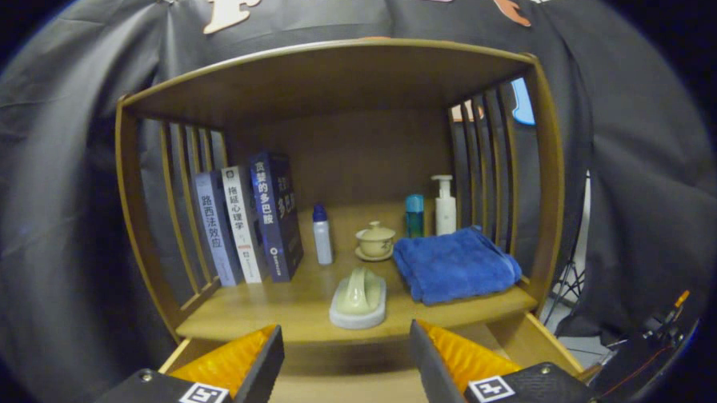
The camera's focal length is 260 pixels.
The distance between the lens and the open drawer at column 339, row 402 is 26 centimeters.
The camera sees the ceramic dish at column 358, row 301 at a depth of 29 centimeters.
Between the surface at column 186, row 61 and the surface at column 166, row 177, the lens is nearest to the surface at column 166, row 177.
Of the two, the surface at column 468, row 319 and the surface at column 134, row 290, the farther is the surface at column 134, row 290.
The vector from the open drawer at column 339, row 402 to the surface at column 166, row 177 has a length of 50 centimeters.
The 3D distance between the surface at column 186, row 61 and the ceramic dish at column 358, row 301 comes to 86 centimeters.
From where the picture was taken, the surface at column 426, row 193 is about 59 centimeters away.
